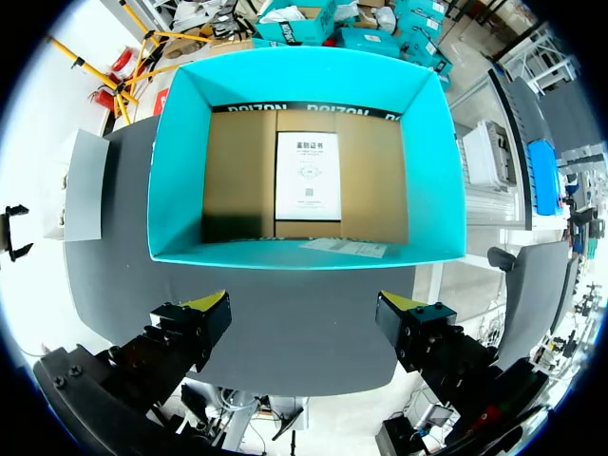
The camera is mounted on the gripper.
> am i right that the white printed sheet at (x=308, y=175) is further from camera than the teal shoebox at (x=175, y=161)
yes
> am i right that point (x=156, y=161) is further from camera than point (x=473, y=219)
no
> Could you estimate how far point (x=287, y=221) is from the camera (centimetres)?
34.8 cm
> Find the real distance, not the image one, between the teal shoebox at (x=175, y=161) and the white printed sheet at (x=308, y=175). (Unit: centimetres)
22.4 cm
